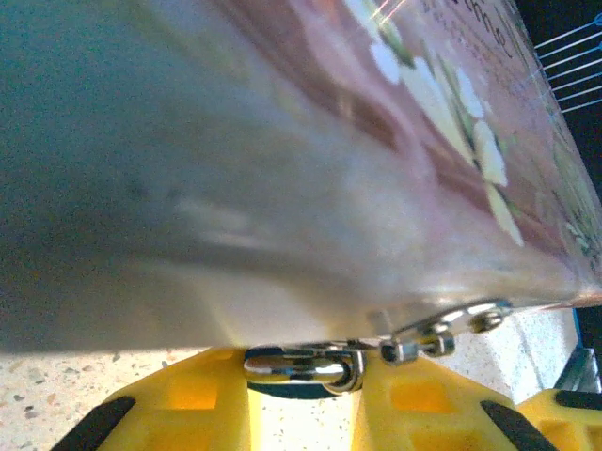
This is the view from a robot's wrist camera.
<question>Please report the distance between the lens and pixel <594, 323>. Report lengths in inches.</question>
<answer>The camera is 21.8 inches from pixel <594, 323>.</answer>
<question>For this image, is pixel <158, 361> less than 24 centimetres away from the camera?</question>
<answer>yes</answer>
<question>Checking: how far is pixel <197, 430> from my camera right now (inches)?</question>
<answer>It's 2.2 inches away.</answer>
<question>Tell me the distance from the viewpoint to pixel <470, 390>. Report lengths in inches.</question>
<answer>It's about 2.5 inches away.</answer>
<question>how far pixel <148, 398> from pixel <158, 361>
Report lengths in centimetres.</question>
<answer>It's about 6.9 centimetres.</answer>
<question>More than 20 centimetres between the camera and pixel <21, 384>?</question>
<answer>no</answer>
